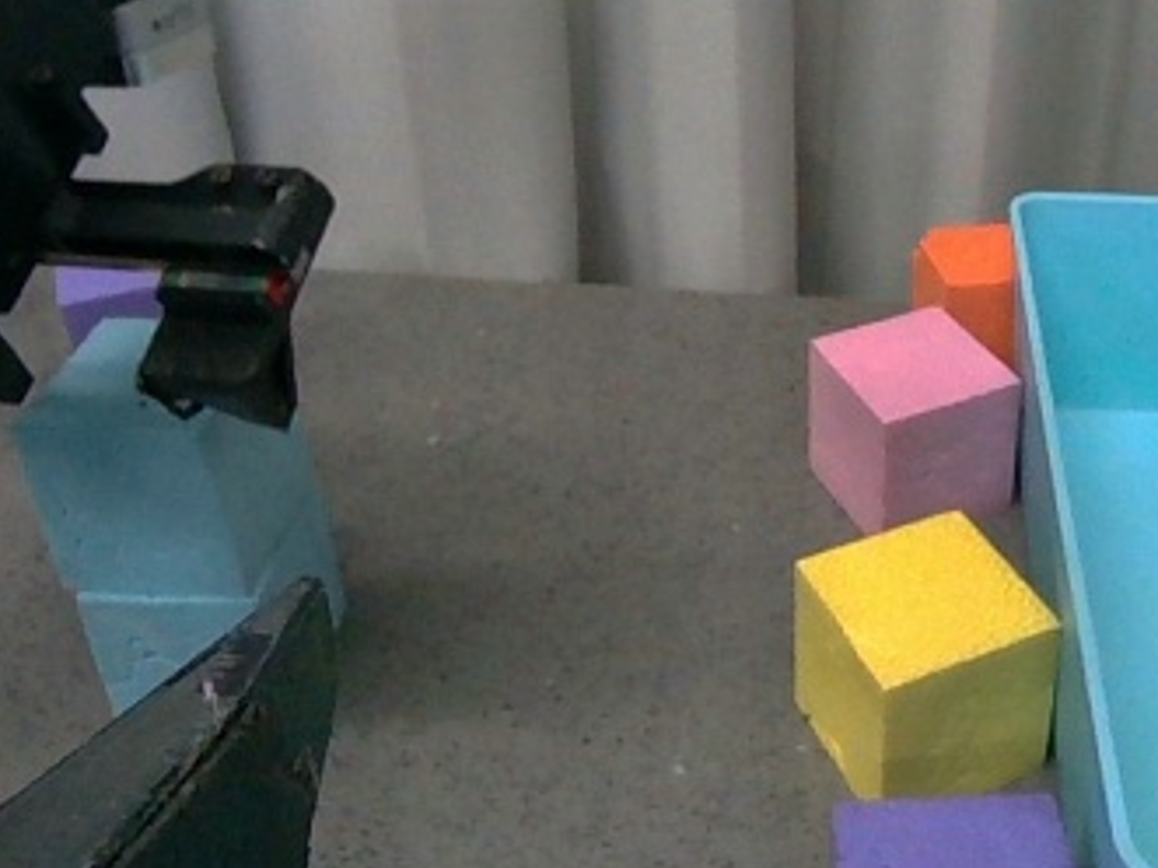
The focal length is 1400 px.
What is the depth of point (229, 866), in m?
0.085
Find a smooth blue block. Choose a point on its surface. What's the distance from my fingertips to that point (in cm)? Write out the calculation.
Where the fingertips would meet: at (873, 617), depth ≈ 10.0 cm
Smooth blue block: at (159, 505), depth ≈ 39.5 cm
Forward = object depth - fingertip depth = 39.5 - 10.0 = 29.5 cm
Right of the fingertips ≈ -18.0 cm
Down from the fingertips ≈ 3.5 cm
Total distance = √(forward² + right² + down²) = √(29.5² + (-18.0)² + 3.5²) = 34.7 cm
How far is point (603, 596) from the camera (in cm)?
50.6
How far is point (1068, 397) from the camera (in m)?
0.605
